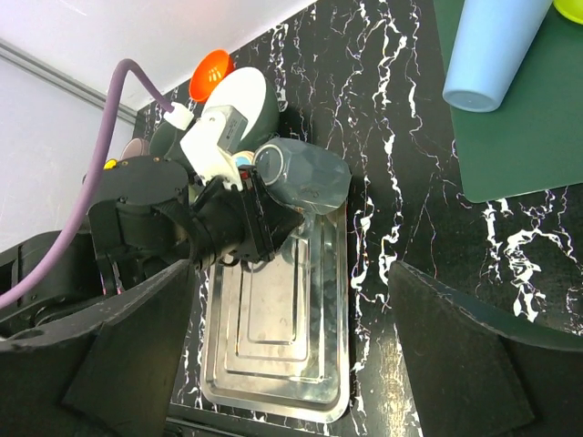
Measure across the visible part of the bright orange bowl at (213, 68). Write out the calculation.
Physical span ≈ 11.0 cm
Edges: (190, 96), (227, 54)
Span in pixels = √((227 - 190)² + (96 - 54)²) = 56 px
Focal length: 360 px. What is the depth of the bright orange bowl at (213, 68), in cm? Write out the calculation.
Distance = focal length · physical span / span in pixels = 360 · 11.0 / 56 = 70.7 cm
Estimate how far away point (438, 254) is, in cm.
39.6
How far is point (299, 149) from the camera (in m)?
0.412
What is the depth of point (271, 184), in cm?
40.7
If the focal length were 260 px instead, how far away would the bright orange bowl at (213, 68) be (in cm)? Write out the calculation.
Distance = focal length · physical span / span in pixels = 260 · 11.0 / 56 = 51.1 cm
